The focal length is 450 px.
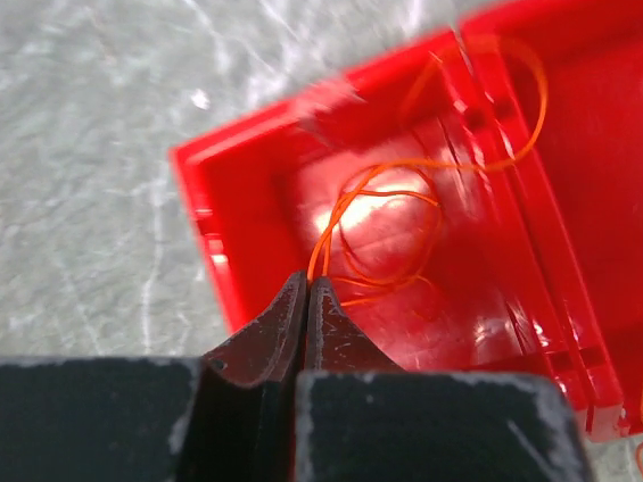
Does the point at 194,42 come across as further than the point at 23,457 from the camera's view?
Yes

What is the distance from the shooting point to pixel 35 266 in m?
0.304

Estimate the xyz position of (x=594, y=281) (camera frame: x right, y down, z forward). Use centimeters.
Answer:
(13.4, 2.0, 21.4)

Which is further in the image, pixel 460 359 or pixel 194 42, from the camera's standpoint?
pixel 194 42

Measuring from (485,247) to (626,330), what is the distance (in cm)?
7.7

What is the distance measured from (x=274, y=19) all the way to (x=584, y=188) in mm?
186

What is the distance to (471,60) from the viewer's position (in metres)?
0.151

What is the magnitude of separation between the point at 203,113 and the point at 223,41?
4.3 cm

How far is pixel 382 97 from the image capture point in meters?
0.171

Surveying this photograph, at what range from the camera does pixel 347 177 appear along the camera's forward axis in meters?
0.241

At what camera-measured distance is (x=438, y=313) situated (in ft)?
0.771

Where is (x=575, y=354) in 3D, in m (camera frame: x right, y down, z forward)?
(0.086, 0.038, 0.149)

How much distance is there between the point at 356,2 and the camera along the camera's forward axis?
235mm

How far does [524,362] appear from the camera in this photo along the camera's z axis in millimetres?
224

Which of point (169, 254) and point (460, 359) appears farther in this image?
point (169, 254)

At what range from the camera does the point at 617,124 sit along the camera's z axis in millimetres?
205

